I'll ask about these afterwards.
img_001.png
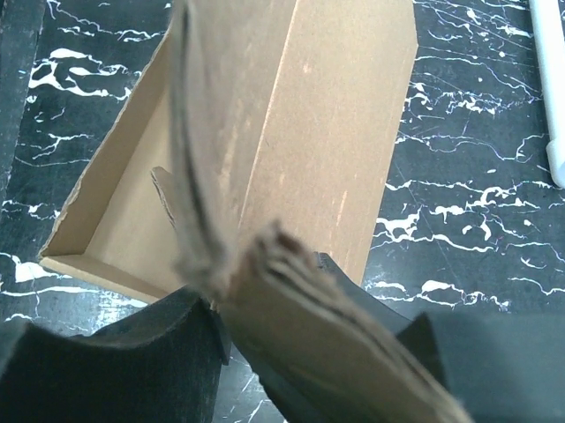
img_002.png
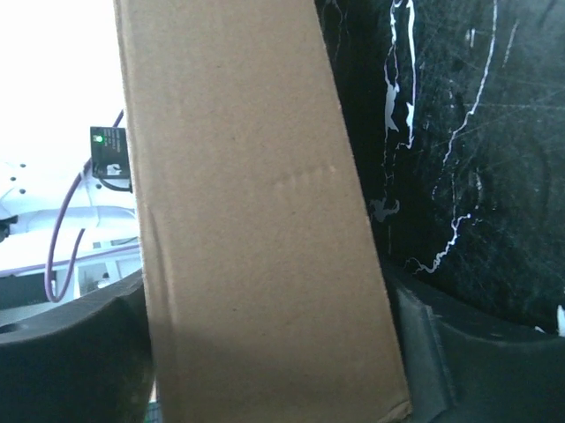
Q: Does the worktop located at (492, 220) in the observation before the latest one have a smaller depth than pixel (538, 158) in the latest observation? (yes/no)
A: no
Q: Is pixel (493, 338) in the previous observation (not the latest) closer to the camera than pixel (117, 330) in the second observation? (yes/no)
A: yes
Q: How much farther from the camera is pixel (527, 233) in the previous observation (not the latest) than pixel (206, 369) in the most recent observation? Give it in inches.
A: 10.6 inches
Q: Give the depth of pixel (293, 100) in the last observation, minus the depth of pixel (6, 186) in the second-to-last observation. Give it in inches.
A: -7.3 inches
